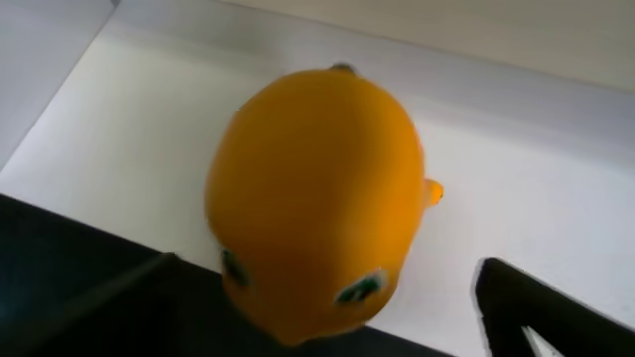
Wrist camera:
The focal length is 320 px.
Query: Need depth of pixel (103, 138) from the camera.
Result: 22.2 cm
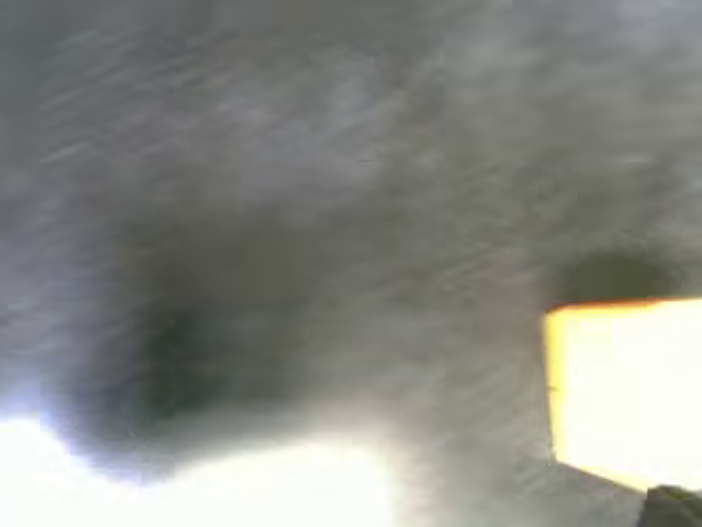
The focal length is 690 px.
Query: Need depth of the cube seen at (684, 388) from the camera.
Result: 19.3 cm
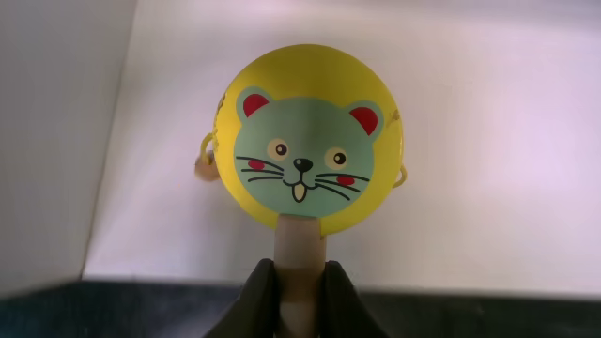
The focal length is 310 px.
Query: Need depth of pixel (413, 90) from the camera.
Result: 15.0 cm
